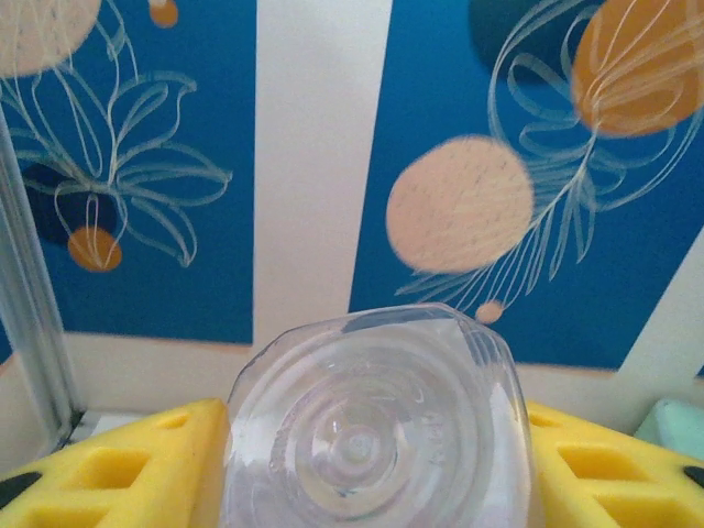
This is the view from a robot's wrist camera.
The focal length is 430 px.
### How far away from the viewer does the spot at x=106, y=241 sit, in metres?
0.503 m.

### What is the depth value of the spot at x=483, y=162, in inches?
18.7 in.

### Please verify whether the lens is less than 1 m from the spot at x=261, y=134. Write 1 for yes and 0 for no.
1

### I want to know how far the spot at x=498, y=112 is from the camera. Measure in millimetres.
447 mm.

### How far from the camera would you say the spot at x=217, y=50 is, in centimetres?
40.7 cm.

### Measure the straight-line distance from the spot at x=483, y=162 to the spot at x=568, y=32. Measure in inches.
5.6 in.

